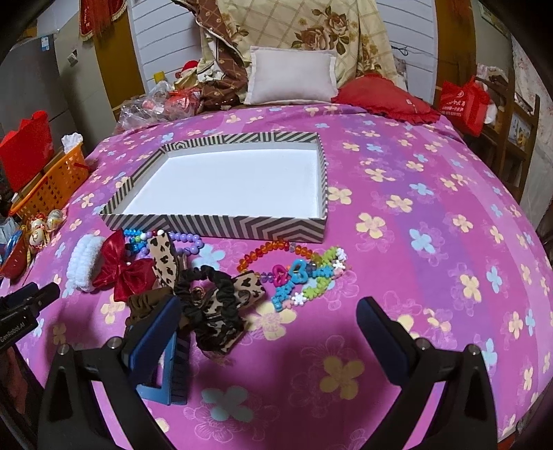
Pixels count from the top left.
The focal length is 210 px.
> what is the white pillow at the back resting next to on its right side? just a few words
a red cushion
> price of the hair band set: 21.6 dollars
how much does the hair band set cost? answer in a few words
21.6 dollars
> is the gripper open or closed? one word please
open
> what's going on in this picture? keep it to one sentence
a black gripper is over a table with a purple floral cover, with a pile of scrunchies and colorful beaded bands in front of a white box with striped sides.
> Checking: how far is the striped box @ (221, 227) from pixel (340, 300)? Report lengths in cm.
14.2 centimeters
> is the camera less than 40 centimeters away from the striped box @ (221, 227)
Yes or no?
yes
